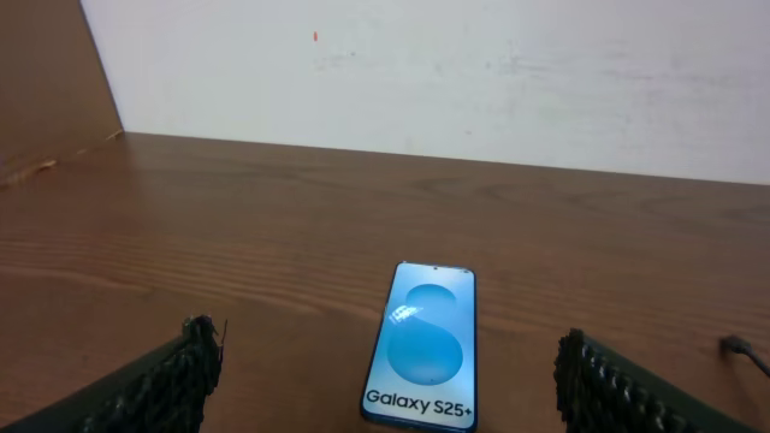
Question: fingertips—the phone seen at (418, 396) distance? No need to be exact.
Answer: 18 cm

